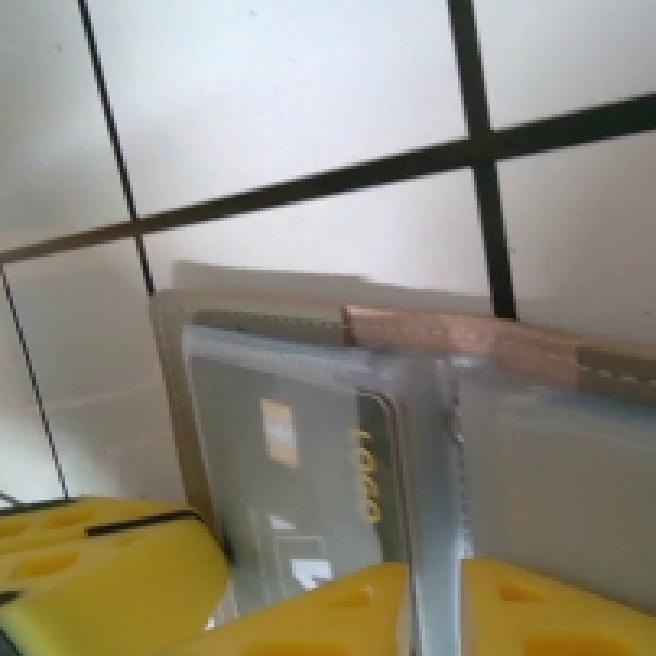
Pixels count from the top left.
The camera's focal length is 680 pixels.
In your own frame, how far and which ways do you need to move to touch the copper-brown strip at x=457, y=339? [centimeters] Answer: It's 0.3 cm right, 2.9 cm up and 2.0 cm forward.
